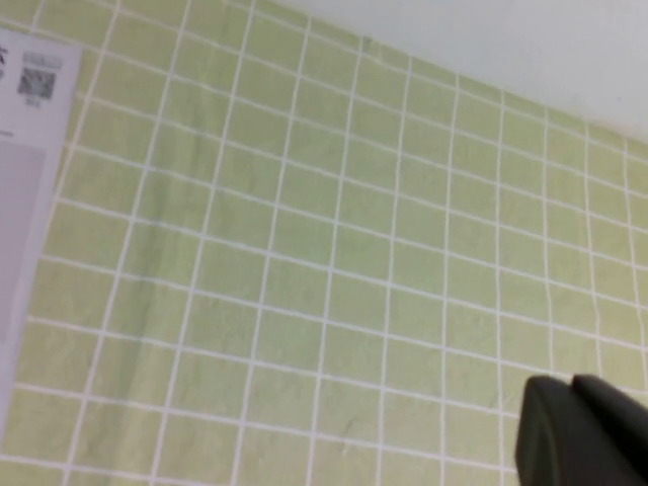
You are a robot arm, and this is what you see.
Q1. Find the distance between the spot at pixel (x=636, y=136) and the camera. No need to be exact. Tell me briefly.
A1. Maybe 63 cm.

Q2. Am I right that the spot at pixel (x=562, y=117) is closer to the camera than the spot at pixel (x=130, y=92), or not? Reply YES or NO.
A2. NO

Q3. Depth estimate for the spot at pixel (x=466, y=394), please. No need to be exact. Tell me briefly.
A3. That's 46 cm.

